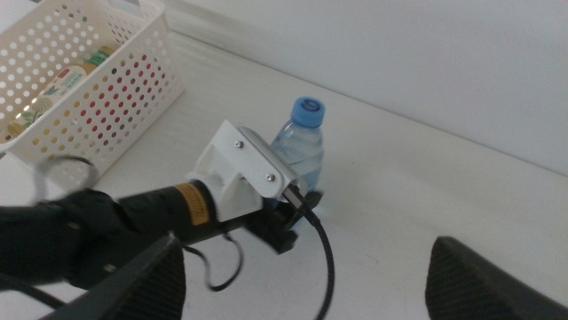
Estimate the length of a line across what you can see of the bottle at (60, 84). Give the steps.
Physical size ≈ 19.4 cm
Endpoints: (8, 130), (105, 46)
Size in the image = √((105 - 8)² + (130 - 46)²) = 128 px
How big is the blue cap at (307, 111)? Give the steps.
Physical size ≈ 2.8 cm
Endpoints: (293, 108), (323, 116)
Size in the image = √((323 - 293)² + (116 - 108)²) = 31 px
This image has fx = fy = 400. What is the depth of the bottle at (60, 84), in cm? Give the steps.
Depth = focal length × physical size / size in the image = 400 × 19.4 / 128 = 60.6 cm
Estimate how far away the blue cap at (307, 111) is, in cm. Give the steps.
Depth = focal length × physical size / size in the image = 400 × 2.8 / 31 = 36.1 cm
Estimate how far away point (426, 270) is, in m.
0.458
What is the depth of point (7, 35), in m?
0.531
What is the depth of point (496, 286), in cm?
8.6
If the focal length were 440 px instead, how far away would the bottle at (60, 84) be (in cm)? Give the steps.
Depth = focal length × physical size / size in the image = 440 × 19.4 / 128 = 66.7 cm
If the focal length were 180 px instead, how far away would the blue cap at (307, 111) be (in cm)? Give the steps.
Depth = focal length × physical size / size in the image = 180 × 2.8 / 31 = 16.3 cm
